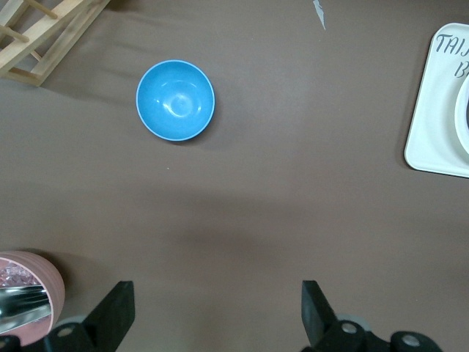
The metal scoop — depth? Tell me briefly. 54.0 cm, roughly.
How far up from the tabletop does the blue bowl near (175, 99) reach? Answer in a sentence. Its top is 4.3 cm up.
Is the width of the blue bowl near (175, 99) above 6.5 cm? Yes.
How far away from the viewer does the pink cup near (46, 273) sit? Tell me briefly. 51.6 cm, roughly.
